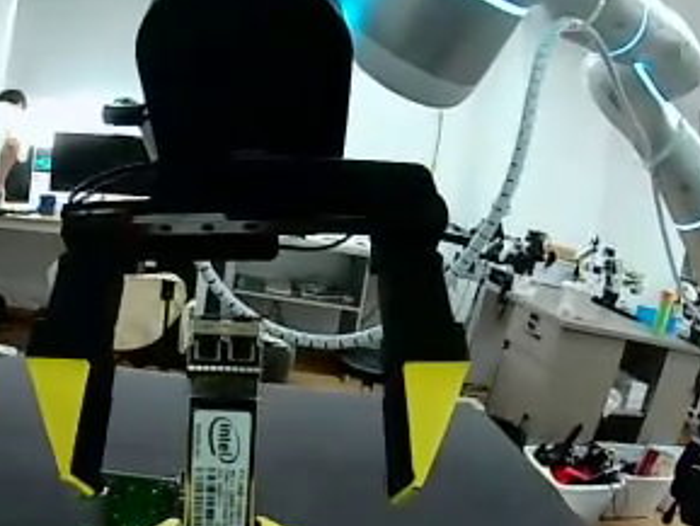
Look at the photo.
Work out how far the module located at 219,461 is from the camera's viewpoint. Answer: 0.10 meters
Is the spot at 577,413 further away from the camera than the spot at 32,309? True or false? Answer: false
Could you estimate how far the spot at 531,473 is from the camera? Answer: 0.55 meters
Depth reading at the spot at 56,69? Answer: 2.56 meters
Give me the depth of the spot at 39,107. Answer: 2.58 meters
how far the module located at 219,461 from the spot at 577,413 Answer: 2.14 meters
